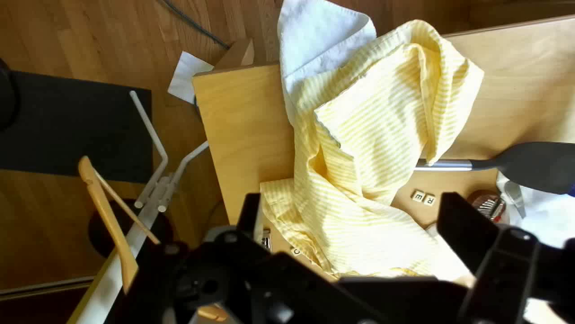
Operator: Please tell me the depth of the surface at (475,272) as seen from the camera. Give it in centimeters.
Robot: The distance between the lens and the surface at (475,272) is 13.2 centimeters.
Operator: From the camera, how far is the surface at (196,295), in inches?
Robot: The surface at (196,295) sits 4.4 inches from the camera.
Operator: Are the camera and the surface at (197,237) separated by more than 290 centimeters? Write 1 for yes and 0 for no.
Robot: 0
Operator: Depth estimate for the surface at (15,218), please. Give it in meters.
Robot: The camera sees the surface at (15,218) at a depth of 1.382 meters.
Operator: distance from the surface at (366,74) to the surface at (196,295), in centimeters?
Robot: A straight line from the surface at (366,74) to the surface at (196,295) would be 39.4 centimeters long.
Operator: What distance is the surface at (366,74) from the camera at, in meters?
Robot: The z-distance from the camera to the surface at (366,74) is 0.444 meters.
